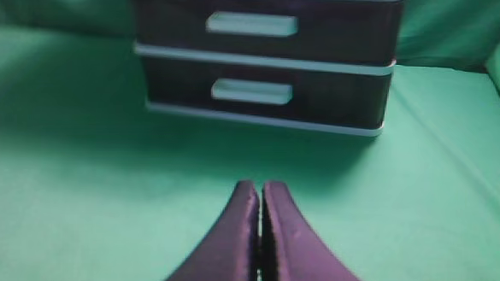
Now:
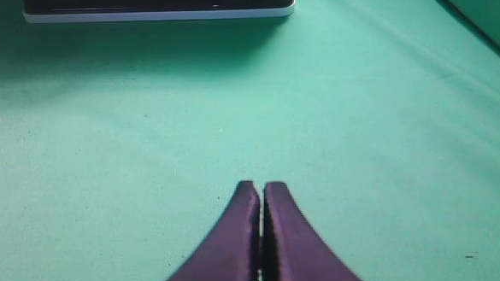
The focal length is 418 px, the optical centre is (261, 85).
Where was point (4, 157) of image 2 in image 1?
[125, 255]
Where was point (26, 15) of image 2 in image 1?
[147, 102]
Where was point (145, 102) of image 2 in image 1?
hidden
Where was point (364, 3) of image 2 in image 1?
[451, 134]
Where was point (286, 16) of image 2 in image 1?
[374, 137]
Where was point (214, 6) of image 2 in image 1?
[310, 119]
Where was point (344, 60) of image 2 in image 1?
[427, 201]
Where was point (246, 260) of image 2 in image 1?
on the gripper
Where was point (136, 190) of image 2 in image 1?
out of view
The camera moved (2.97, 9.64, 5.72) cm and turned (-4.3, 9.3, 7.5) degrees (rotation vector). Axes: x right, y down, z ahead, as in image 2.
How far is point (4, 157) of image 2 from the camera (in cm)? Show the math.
Same point in image 1: (125, 255)
Lens distortion: small
Without the rotation = (125, 255) rotated by (4.3, -9.3, -7.5) degrees = (74, 250)
Disparity in y = 250 − 157 = 93 px
Pixels from centre = 250 − 85 = 165 px
Depth = (focal length × move down − pixels from centre × move ahead) / disparity = (418 × 9.64 − 165 × 5.72) / 93 = (4029.52 − 943.8) / 93 = 3085.72 / 93 = 33.2 cm
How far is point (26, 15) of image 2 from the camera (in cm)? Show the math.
Same point in image 1: (147, 102)
Lens distortion: small
Without the rotation = (147, 102) rotated by (4.3, -9.3, -7.5) degrees = (72, 91)
Disparity in y = 91 − 15 = 76 px
Pixels from centre = 91 − 85 = 6 px
Depth = (focal length × move down − pixels from centre × move ahead) / disparity = (418 × 9.64 − 6 × 5.72) / 76 = (4029.52 − 34.32) / 76 = 3995.2 / 76 = 52.6 cm
